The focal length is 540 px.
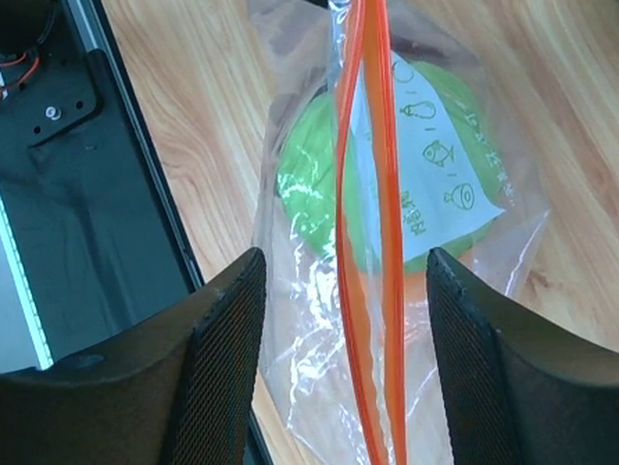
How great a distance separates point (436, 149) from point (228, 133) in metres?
0.22

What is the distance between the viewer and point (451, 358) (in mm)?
113

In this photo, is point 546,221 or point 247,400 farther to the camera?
point 546,221

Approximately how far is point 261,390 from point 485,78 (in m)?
0.25

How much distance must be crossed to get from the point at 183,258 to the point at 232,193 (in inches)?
2.31

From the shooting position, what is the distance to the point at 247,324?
12.3 cm

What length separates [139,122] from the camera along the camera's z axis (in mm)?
414

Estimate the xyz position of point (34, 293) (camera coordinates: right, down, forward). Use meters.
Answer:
(-0.205, 0.045, 0.419)

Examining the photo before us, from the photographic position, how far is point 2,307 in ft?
1.41

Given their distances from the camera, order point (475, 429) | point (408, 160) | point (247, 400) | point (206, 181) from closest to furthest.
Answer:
point (475, 429) → point (247, 400) → point (408, 160) → point (206, 181)

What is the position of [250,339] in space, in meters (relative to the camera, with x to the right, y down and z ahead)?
(-0.013, 0.024, 0.127)

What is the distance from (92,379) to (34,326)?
400 millimetres

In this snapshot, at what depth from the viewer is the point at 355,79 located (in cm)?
14.2

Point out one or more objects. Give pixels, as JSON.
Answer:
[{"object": "green fruit", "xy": [308, 188]}]

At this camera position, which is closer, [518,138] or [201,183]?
[518,138]

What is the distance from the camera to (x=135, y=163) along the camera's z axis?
40.7 cm

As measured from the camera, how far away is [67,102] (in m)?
0.42

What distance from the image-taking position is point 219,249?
0.39 metres
